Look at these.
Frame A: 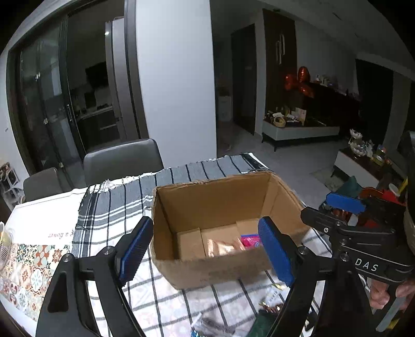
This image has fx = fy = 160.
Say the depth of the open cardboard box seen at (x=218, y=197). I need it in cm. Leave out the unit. 31.1
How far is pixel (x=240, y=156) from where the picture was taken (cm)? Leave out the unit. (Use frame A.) 66.3
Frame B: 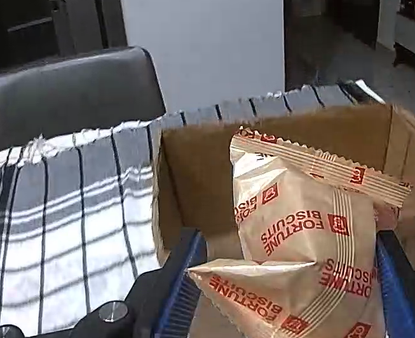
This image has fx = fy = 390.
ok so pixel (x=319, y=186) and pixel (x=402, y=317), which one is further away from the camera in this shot pixel (x=319, y=186)
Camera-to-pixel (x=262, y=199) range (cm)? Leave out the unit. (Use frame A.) 33.9
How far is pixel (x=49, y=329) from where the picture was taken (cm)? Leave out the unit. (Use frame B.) 36.6
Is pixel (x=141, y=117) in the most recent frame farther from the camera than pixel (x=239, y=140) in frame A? No.
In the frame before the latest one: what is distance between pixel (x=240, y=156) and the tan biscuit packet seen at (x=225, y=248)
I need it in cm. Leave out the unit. 45.0
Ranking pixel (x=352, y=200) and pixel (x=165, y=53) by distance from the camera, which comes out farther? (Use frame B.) pixel (x=165, y=53)
